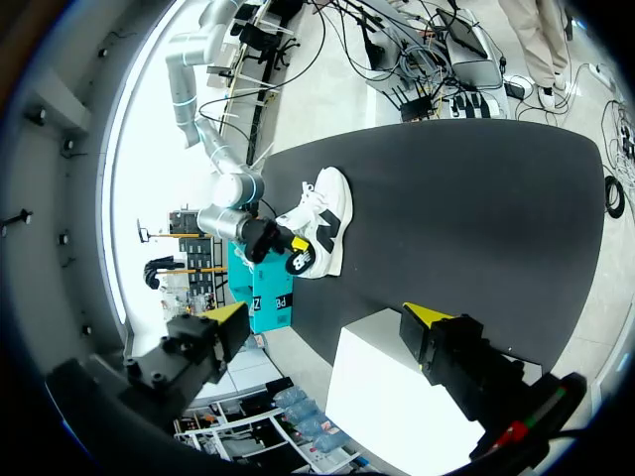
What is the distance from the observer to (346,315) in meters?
0.530

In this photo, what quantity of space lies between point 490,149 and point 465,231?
15.2 centimetres

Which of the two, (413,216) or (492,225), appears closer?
(492,225)

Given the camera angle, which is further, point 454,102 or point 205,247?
point 205,247

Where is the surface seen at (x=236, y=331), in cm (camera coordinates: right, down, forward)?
(-4.5, 5.1, 9.0)

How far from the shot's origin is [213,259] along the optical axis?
108.38 inches

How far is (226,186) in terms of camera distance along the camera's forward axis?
0.528m

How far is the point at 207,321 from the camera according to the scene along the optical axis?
0.242 ft

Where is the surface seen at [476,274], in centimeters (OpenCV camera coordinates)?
(25.7, 7.3, 27.9)

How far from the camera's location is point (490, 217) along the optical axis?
10.27 inches

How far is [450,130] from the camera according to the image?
303 millimetres

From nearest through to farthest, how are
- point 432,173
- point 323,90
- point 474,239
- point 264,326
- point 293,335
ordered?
point 474,239, point 432,173, point 264,326, point 323,90, point 293,335

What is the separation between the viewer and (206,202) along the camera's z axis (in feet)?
9.691

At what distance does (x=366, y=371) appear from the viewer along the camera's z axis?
28.7 cm

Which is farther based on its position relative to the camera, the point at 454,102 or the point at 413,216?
the point at 454,102

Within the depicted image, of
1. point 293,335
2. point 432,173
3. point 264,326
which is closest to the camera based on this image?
point 432,173

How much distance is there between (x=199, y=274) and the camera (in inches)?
104.08

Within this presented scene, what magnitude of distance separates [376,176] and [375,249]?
0.543 ft

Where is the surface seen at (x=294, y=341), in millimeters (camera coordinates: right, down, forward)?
(-380, 1382, 2326)

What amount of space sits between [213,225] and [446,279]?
61.1 centimetres

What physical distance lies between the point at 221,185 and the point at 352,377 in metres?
0.568

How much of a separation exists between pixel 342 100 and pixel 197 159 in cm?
242.6

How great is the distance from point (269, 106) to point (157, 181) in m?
2.179
